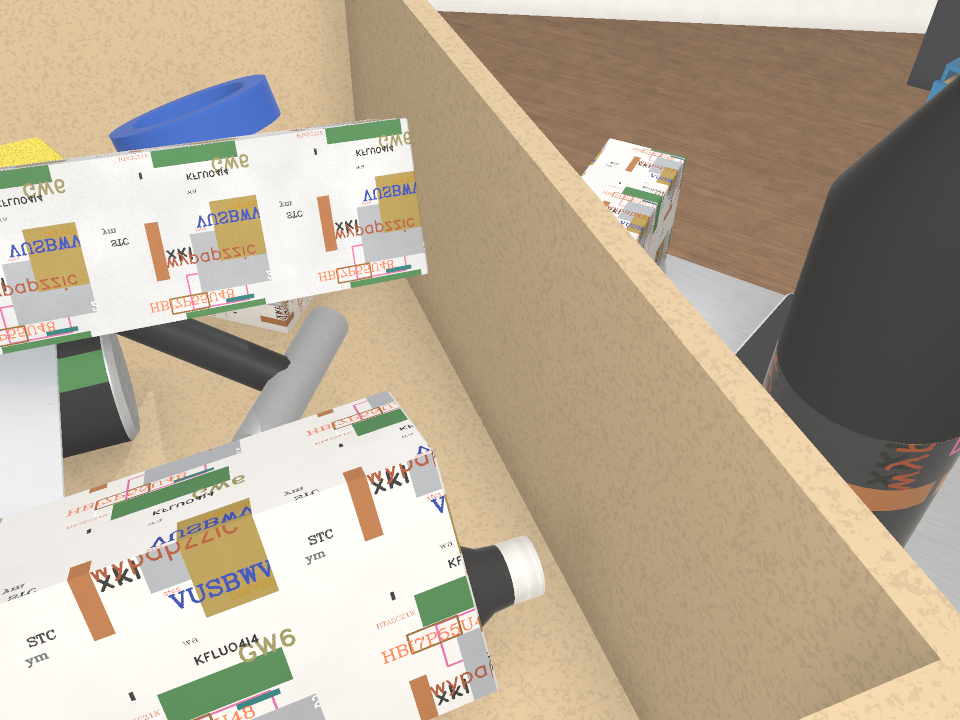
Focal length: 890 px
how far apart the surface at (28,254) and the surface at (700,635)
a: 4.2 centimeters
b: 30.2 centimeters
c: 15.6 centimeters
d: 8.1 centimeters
b: 30.2 centimeters

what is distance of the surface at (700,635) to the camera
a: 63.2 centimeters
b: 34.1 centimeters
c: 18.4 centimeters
b: 34.1 centimeters

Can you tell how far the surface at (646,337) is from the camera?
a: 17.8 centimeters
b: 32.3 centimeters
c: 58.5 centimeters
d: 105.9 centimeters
b: 32.3 centimeters

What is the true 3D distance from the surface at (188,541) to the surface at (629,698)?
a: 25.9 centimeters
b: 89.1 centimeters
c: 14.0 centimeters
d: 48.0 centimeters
a: 25.9 centimeters

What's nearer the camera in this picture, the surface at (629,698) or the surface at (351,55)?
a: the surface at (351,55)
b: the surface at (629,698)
b: the surface at (629,698)

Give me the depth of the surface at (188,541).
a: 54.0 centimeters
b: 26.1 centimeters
b: 26.1 centimeters

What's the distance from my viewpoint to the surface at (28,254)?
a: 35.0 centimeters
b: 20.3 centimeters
a: 35.0 centimeters

